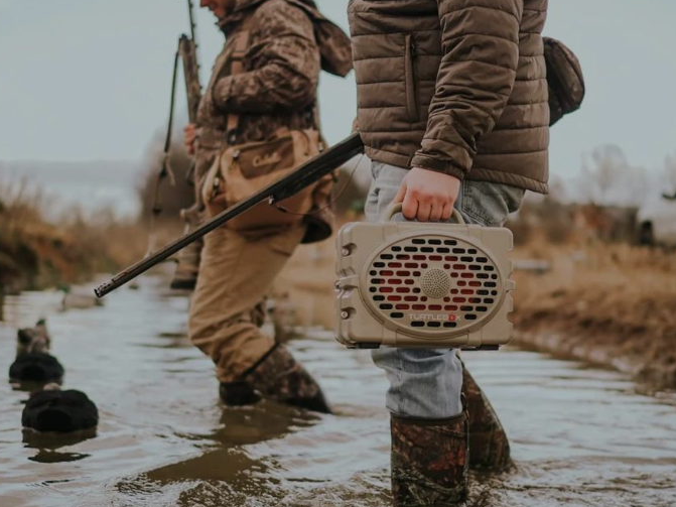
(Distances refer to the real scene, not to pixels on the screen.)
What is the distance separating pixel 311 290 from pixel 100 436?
46.6ft

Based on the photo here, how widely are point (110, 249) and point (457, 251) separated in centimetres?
2830

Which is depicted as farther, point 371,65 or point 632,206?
point 632,206

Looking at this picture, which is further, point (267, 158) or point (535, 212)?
point (535, 212)

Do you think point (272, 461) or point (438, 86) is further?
point (272, 461)

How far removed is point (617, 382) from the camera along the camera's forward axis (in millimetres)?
6958

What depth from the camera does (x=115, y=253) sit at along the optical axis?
3121cm

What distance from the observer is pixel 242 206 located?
12.7ft

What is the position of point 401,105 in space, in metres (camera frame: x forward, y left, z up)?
(3.30, -0.20, 0.48)

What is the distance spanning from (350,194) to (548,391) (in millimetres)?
29298

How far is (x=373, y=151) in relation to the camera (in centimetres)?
347

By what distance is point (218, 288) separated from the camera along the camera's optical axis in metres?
5.35

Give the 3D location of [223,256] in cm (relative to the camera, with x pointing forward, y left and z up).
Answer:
(536, 60, -2)

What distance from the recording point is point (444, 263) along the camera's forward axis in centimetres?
303

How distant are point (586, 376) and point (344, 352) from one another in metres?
2.06

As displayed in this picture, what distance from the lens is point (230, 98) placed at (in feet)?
17.1

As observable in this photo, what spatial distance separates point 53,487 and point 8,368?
3.07 m

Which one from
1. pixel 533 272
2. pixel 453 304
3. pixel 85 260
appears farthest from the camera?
pixel 85 260

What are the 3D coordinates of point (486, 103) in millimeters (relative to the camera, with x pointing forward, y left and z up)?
(3100, -448, 454)

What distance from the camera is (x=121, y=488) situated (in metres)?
3.69

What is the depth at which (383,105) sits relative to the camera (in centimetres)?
335

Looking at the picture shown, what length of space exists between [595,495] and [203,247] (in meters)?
2.84

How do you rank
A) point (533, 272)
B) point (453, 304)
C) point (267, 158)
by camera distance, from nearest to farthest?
point (453, 304), point (267, 158), point (533, 272)
